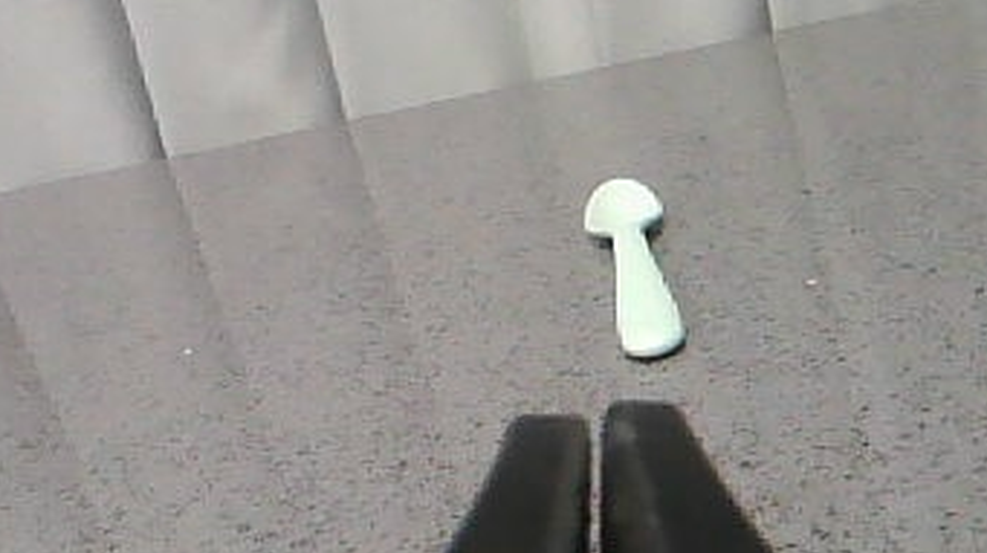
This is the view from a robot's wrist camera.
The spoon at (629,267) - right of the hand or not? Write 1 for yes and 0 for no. 1
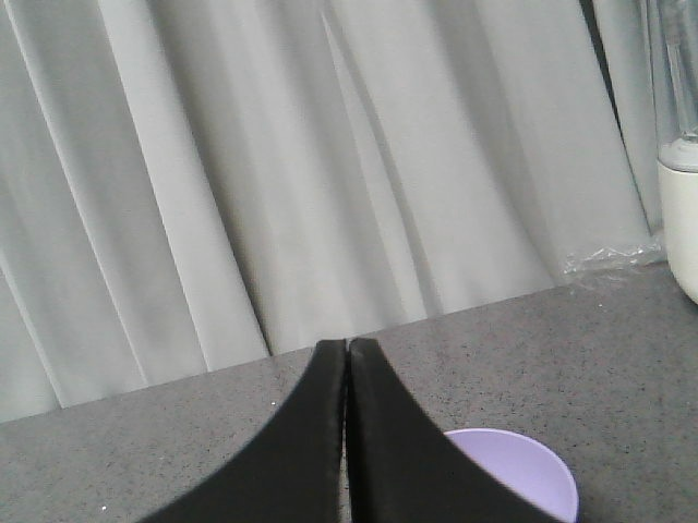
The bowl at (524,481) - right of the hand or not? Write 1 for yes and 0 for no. 1
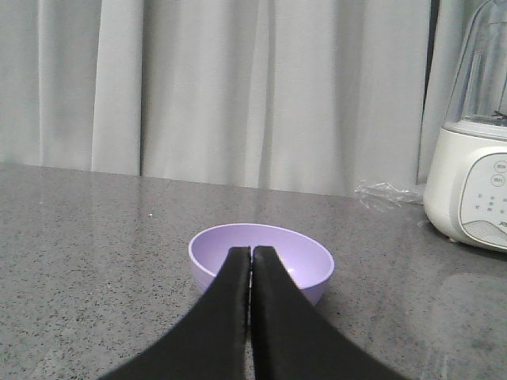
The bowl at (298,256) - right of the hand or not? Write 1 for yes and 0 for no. 1
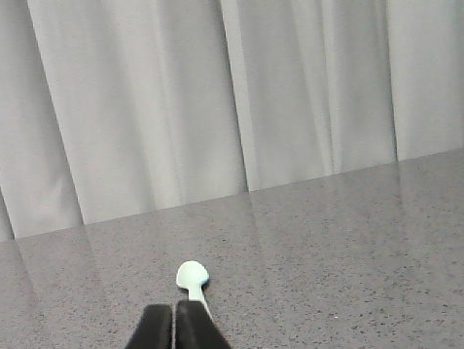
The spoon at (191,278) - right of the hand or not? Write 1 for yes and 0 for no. 1
